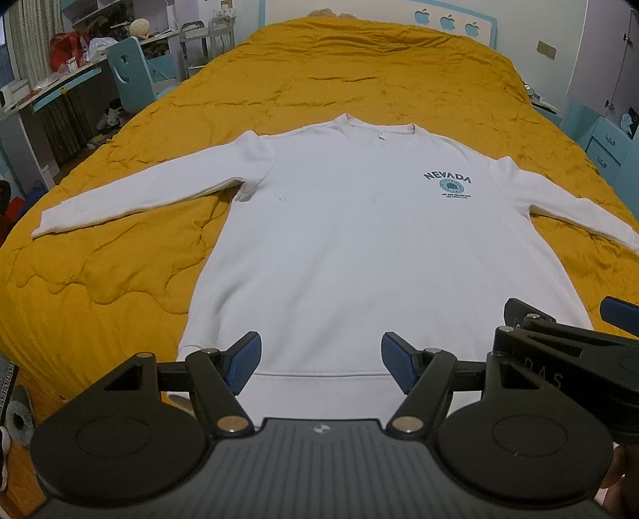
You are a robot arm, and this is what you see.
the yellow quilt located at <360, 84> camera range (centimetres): 97
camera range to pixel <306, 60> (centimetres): 122
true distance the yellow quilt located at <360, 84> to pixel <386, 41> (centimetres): 72
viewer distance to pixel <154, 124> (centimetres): 72
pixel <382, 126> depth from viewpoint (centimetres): 70
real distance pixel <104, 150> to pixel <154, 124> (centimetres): 17
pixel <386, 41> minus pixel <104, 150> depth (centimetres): 67
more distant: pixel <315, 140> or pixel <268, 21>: pixel <268, 21>
